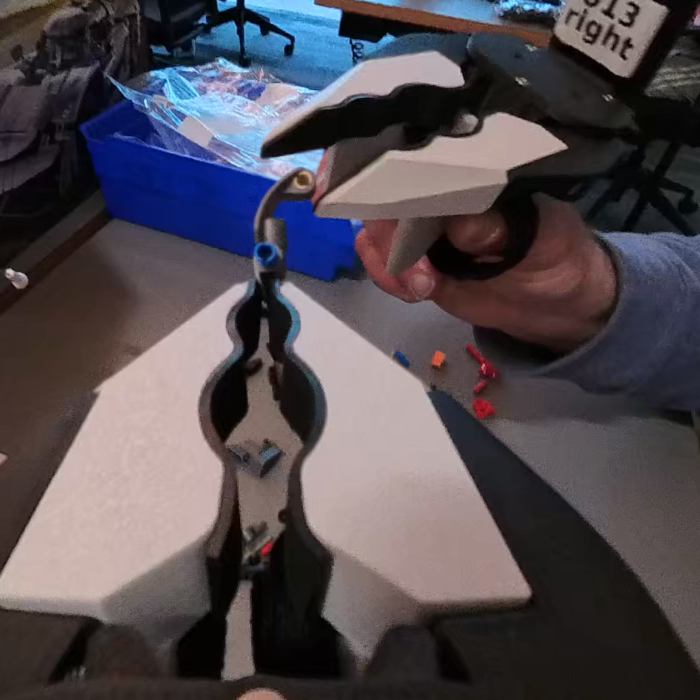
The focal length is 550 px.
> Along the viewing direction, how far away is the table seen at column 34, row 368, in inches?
That's 16.4in.
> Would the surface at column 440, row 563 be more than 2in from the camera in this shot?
yes
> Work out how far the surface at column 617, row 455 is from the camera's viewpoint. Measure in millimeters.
About 461mm from the camera.
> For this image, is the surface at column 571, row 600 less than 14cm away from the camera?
yes
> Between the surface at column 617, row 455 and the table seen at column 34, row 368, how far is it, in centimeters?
Straight line: 46.2cm.
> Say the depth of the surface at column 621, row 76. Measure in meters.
Roughly 0.247m from the viewpoint.
